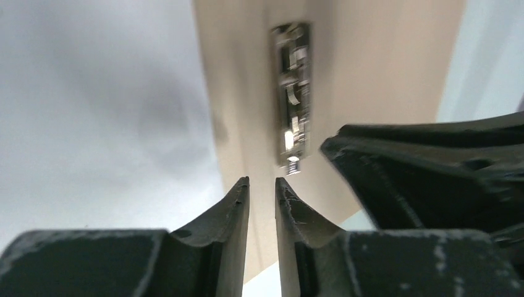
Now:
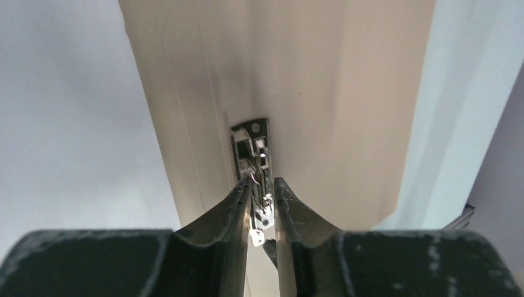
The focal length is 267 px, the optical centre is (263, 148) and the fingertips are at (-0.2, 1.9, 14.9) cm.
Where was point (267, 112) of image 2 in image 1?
[311, 18]
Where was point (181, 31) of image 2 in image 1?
out of view
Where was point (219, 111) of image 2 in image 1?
[260, 8]
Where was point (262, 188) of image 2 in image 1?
[302, 107]
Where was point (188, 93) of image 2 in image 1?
out of view
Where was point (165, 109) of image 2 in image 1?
out of view
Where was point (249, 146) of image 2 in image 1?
[289, 55]
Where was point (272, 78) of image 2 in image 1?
out of view
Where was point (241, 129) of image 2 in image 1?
[283, 32]
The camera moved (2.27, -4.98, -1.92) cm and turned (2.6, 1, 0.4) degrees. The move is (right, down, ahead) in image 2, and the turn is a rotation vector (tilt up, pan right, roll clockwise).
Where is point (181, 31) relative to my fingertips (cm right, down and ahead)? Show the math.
Same point in image 1: out of view, so can't triangulate
Depth ≈ 13.5 cm
Right of the camera = (x - centre x) × depth / focal length = (181 - 263) × 13.5 / 267 = -4.1 cm
Down from the camera = (y - centre y) × depth / focal length = (31 - 148) × 13.5 / 267 = -5.9 cm
From the fingertips = (right, down, depth) - fingertips = (-4.1, -5.9, 13.5) - (-0.2, 1.9, 14.9) = (-3.9, -7.8, -1.4) cm
Is that point where the fingertips would close? no
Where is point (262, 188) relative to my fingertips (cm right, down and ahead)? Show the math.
Same point in image 1: (302, 107)
Lens distortion: small
Corrected for the turn = (302, 107) rotated by (-2.6, -1, -0.4) degrees = (297, 119)
Shift in y = 119 - 188 = -69 px
Pixels from centre = 119 - 148 = -29 px
Depth = (focal length × move down - pixels from centre × move ahead) / shift = (267 × (-4.98) - (-29) × (-1.92)) / (-69) = (-1329.66 - 55.68) / (-69) = -1385.34 / (-69) = 20.1 cm
Right of the camera = (x - centre x) × depth / focal length = (262 - 263) × 20.1 / 267 = -0.1 cm
Down from the camera = (y - centre y) × depth / focal length = (188 - 148) × 20.1 / 267 = 3.0 cm
From the fingertips = (right, down, depth) - fingertips = (-0.1, 3.0, 20.1) - (-0.2, 1.9, 14.9) = (0.1, 1.1, 5.2) cm
Is that point where the fingertips would close? no
